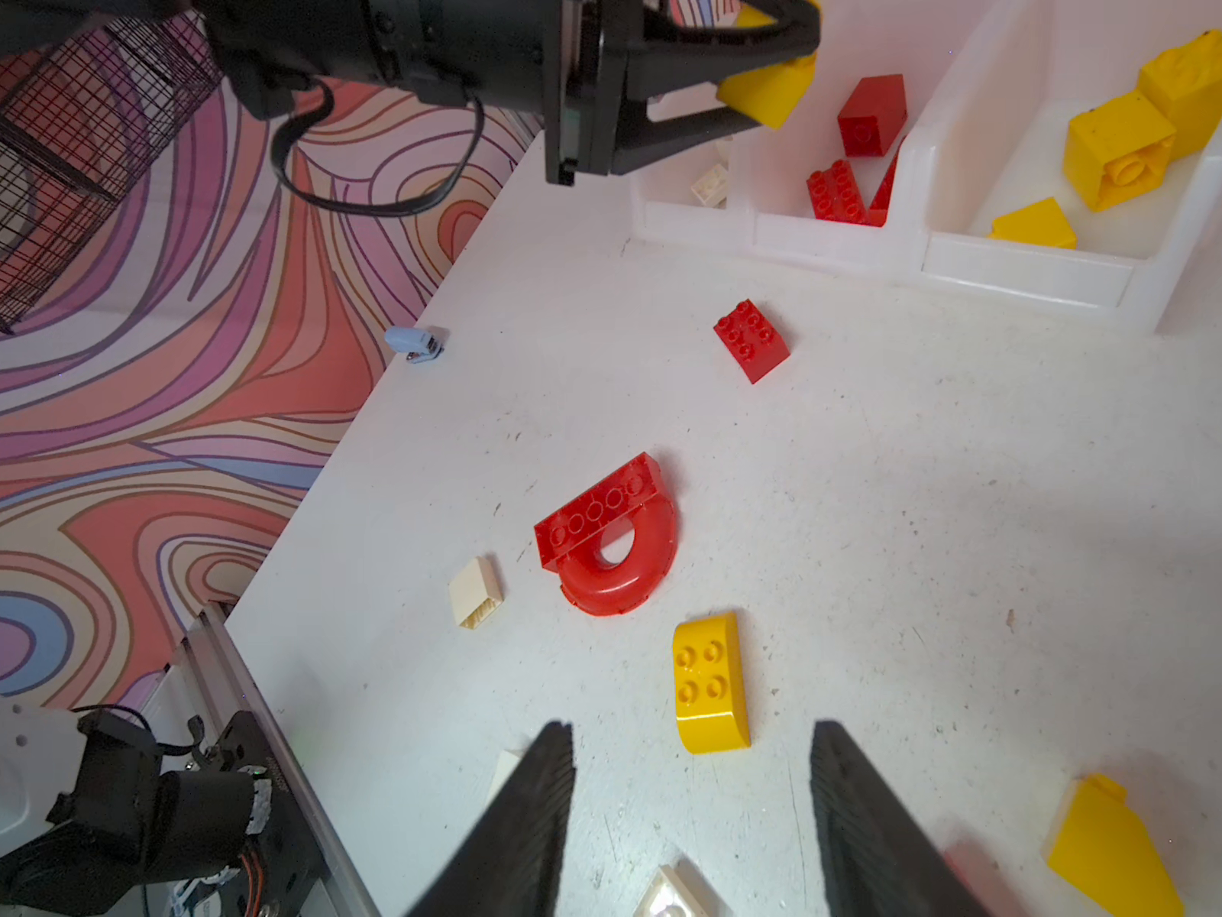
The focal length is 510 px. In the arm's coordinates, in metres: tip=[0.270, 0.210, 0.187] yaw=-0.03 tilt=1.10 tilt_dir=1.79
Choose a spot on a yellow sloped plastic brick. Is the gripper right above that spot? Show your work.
Yellow sloped plastic brick: at (1107, 857)
Where the gripper would land: (864, 791)
Offset right in the image ~ 0.079 m
Offset up in the image ~ -0.020 m
Image right, in the arm's axes = (cos(yaw), sin(yaw)) = (cos(-0.03), sin(-0.03)) = (1.000, -0.030)
Image up, in the arm's axes = (-sin(yaw), cos(yaw)) = (0.030, 1.000)
Move = offset right * image right + offset up * image up = 0.079 * (1.000, -0.030) + (-0.020) * (0.030, 1.000) = (0.078, -0.022) m
Goal = tip + move = (0.270, 0.210) + (0.078, -0.022) = (0.348, 0.188) m
Distance to move = sqrt(0.078**2 + (-0.022)**2) = 0.081 m
Lined up (within 0.02 m)? 0.081 >= 0.02, so no
